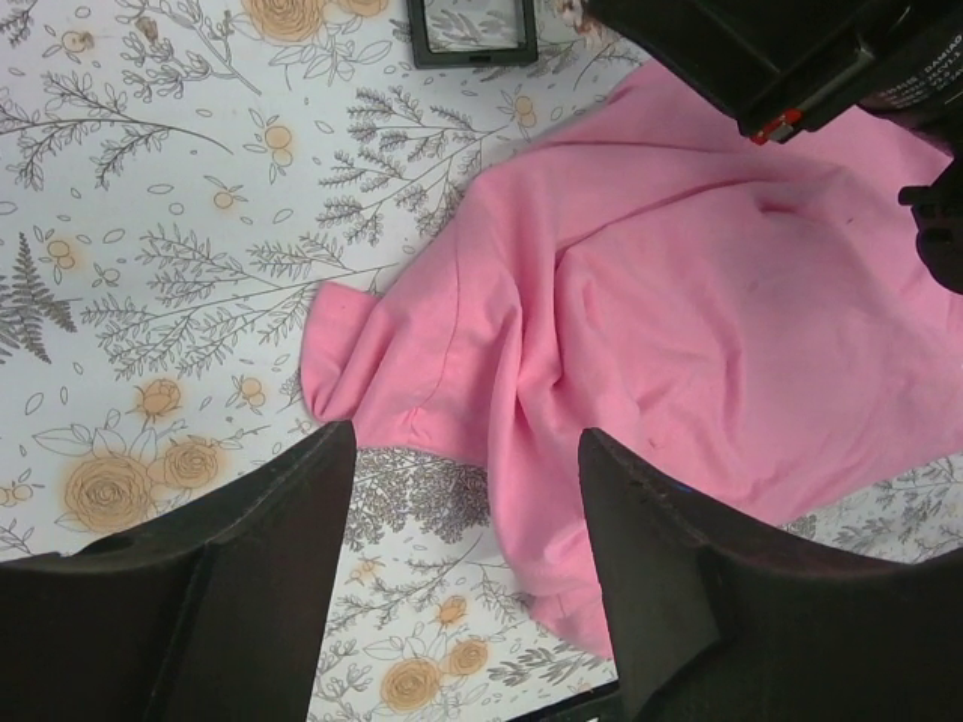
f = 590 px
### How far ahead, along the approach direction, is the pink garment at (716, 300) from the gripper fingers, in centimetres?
21.4 centimetres.

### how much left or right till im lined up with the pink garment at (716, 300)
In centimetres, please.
Right by 17.1 centimetres.

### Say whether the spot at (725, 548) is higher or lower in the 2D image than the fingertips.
Lower.

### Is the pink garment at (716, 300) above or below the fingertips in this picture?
Above.

